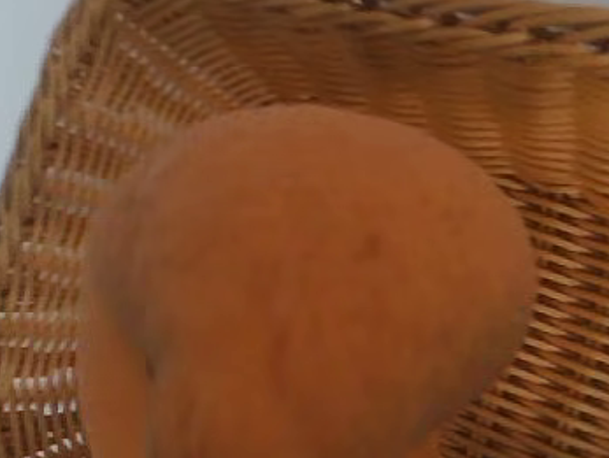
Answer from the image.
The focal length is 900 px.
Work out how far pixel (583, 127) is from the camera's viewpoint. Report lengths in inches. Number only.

10.0

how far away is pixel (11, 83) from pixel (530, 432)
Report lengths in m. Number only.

0.264

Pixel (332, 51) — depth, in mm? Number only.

270

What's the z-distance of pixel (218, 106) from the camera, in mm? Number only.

324

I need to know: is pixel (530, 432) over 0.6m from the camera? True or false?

False.

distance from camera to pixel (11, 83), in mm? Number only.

397

